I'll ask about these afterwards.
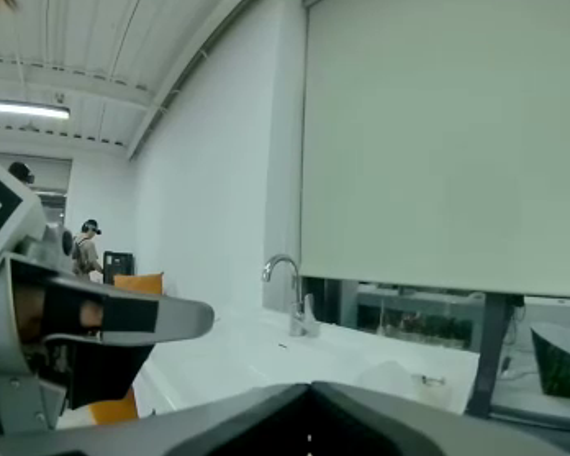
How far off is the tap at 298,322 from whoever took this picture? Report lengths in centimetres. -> 72.0
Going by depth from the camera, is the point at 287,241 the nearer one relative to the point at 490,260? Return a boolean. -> False
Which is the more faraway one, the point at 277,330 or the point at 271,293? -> point at 271,293
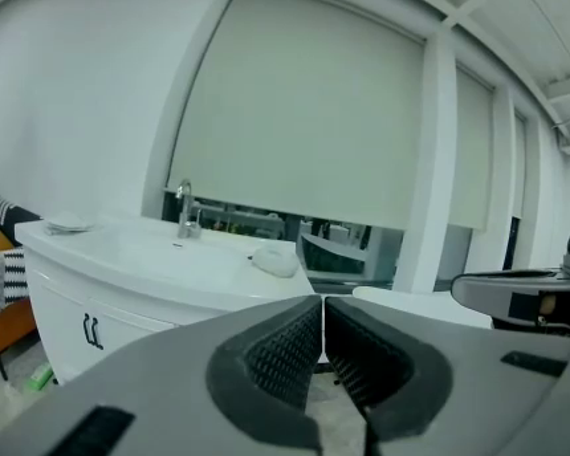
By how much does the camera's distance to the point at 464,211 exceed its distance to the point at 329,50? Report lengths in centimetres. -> 33.1
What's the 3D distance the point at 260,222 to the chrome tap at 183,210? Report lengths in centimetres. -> 97.5
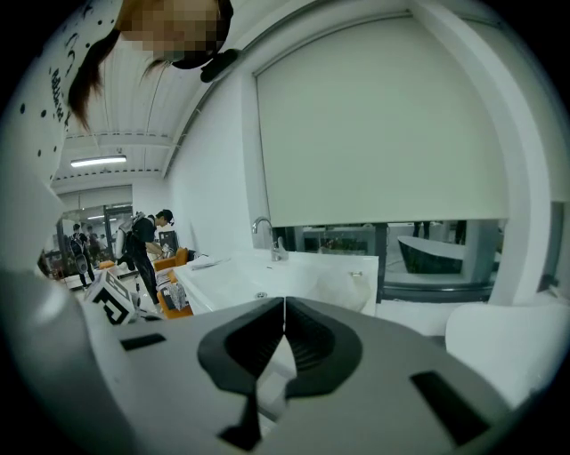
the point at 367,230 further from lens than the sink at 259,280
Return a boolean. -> True
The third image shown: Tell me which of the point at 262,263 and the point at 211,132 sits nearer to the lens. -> point at 262,263
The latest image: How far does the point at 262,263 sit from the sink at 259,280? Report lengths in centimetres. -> 10.1
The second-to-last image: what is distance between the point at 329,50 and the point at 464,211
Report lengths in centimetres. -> 169.1
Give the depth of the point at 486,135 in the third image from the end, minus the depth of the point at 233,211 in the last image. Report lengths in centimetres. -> -46.6
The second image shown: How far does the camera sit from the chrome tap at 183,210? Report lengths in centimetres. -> 85.3
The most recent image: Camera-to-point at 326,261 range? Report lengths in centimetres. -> 60.7
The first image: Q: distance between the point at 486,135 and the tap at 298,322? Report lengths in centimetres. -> 80.2
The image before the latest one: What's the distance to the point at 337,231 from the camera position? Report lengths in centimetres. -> 186.1
